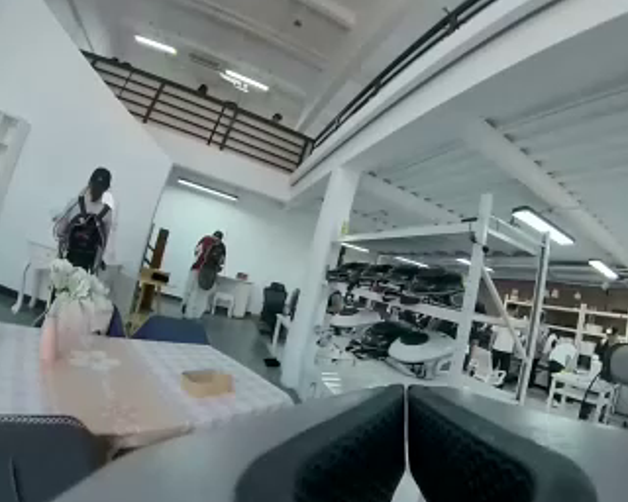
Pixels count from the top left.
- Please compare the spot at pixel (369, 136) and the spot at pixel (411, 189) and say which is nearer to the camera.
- The spot at pixel (369, 136).
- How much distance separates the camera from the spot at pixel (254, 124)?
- Approximately 5.30 meters.
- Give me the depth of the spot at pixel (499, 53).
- Approximately 1.20 meters.
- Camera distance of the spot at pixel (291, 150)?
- Approximately 5.52 meters.
